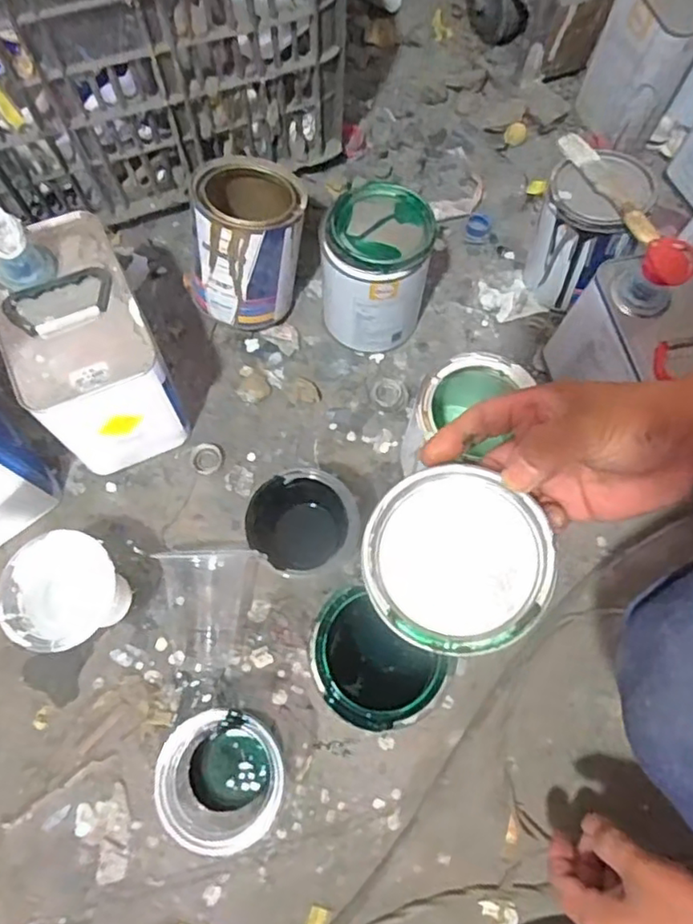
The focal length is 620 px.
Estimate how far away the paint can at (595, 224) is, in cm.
65.1
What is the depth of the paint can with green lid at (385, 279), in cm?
62.4
